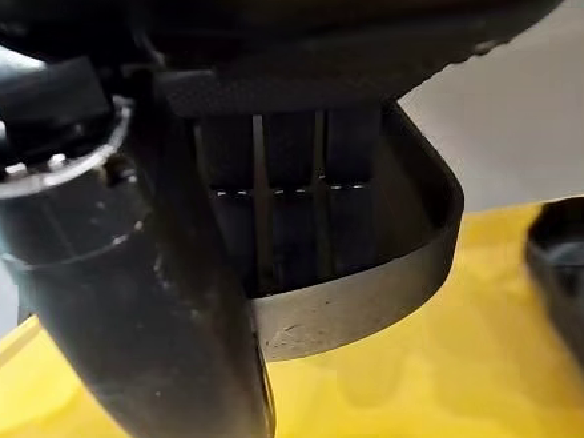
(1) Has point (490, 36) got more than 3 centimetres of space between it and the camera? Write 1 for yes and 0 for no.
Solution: 1
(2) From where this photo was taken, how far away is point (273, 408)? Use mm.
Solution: Approximately 79 millimetres.
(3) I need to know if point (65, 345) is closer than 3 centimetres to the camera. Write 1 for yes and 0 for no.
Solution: 0
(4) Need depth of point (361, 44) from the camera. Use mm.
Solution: Approximately 59 millimetres.
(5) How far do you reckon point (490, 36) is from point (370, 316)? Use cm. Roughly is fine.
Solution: Approximately 5 centimetres.
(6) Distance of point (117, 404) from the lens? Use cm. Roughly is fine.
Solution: About 6 centimetres from the camera.
